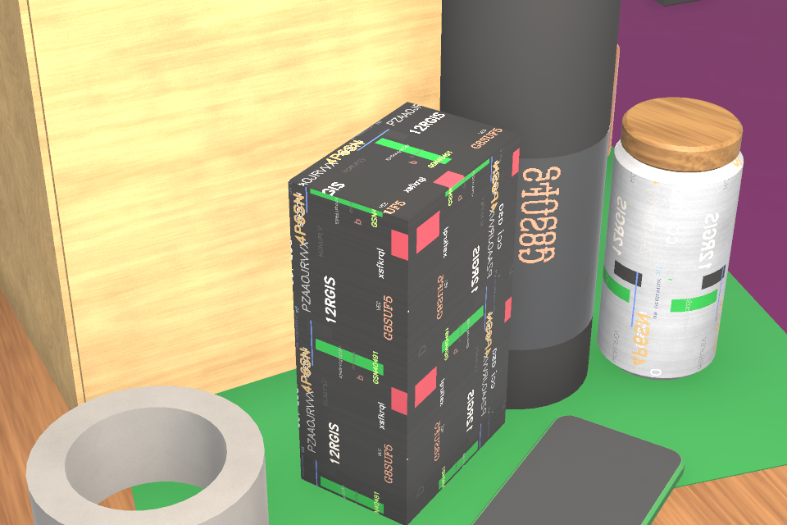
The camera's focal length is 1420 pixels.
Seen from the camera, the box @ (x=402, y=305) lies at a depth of 631 millimeters.
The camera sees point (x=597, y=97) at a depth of 695 millimeters.
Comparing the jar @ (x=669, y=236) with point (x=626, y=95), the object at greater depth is point (x=626, y=95).
